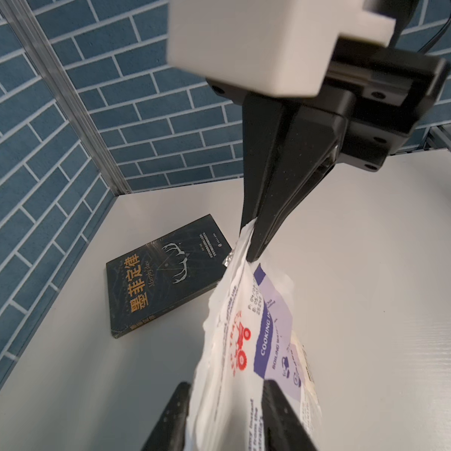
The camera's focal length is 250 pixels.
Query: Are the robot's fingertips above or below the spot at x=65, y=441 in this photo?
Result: above
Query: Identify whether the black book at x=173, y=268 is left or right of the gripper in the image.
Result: left
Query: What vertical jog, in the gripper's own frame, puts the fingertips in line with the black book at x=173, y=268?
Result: down by 13.2 centimeters
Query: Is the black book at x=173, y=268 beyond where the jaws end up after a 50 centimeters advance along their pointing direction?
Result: no
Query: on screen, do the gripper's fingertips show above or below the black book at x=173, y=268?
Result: below
